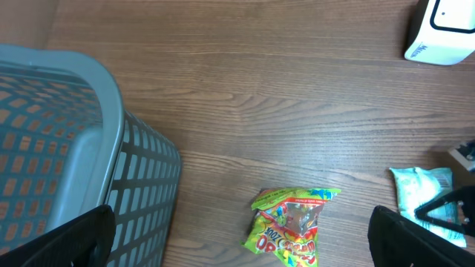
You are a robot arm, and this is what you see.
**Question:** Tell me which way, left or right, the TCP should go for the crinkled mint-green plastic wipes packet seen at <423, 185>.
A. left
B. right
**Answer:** B. right

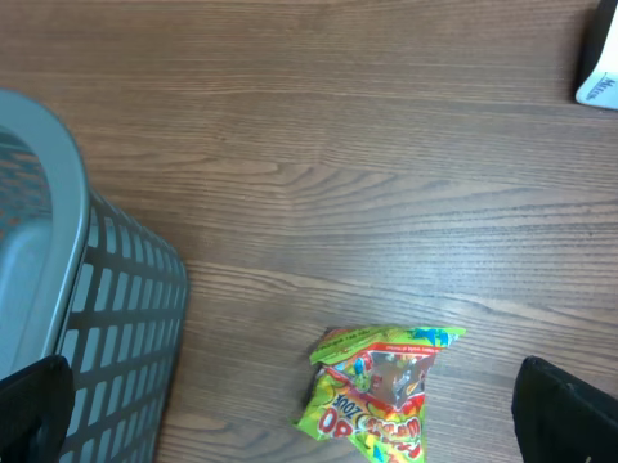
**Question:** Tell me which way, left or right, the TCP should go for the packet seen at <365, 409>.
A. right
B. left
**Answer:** A. right

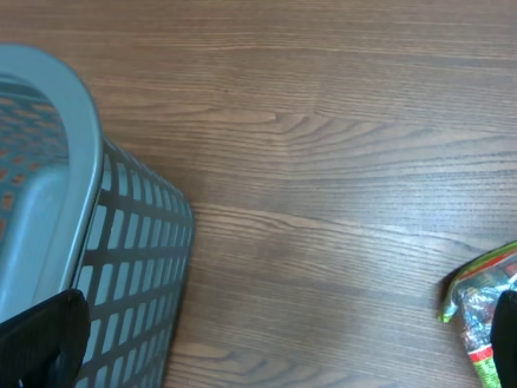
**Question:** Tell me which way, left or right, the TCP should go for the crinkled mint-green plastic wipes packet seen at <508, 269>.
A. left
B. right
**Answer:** B. right

